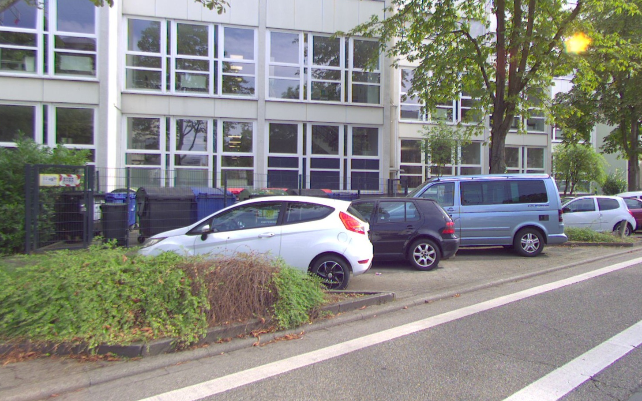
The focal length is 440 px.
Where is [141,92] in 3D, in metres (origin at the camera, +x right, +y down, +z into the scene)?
(-6.94, -4.02, 17.09)

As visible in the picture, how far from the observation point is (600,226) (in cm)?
1461

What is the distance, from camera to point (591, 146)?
1067 inches

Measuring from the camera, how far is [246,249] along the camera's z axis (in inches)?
265

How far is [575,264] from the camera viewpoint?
9121 mm

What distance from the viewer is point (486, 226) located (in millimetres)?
10501

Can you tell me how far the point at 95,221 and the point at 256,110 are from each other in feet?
26.1

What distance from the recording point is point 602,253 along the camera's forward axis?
1026 centimetres

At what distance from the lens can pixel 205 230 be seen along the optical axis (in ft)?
22.1

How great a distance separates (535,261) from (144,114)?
1466 cm

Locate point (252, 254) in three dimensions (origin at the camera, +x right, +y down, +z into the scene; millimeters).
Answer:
(-1037, 788, 6708)

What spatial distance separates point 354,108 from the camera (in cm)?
1875

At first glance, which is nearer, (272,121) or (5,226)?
(5,226)

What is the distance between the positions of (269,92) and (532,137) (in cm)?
1743

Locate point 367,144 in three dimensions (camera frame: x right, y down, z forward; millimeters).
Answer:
(2314, -2662, 21666)

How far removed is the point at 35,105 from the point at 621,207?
2003 centimetres

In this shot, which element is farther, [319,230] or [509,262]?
[509,262]

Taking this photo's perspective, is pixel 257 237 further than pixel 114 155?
No

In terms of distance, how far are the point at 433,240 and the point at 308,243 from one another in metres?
3.06

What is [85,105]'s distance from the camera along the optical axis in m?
15.3

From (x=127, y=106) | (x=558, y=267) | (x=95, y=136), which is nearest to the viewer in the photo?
(x=558, y=267)

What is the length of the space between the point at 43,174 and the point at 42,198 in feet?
5.08

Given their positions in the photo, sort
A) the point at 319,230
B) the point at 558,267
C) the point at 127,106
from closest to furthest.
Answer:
the point at 319,230
the point at 558,267
the point at 127,106
